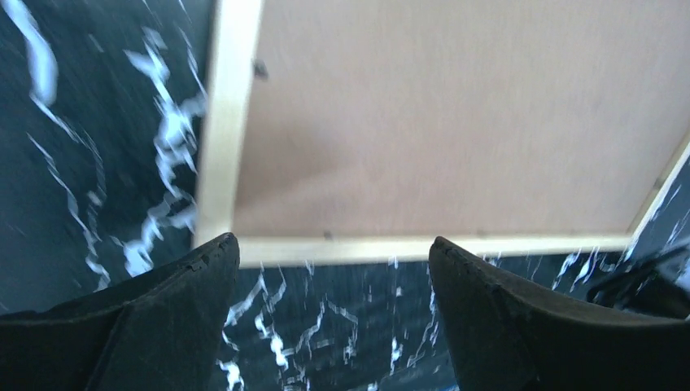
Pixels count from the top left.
Operator: Pixel 124,59 and pixel 447,250: distance? Use inches. Roughly is fine.
Robot: roughly 6 inches
Operator: How far is pixel 587,213 from where the picture was taken? Use inches. Roughly is fine.
Robot: roughly 13 inches
Operator: what depth is pixel 124,59 at
Use inches. Roughly is fine.
Robot: roughly 6 inches
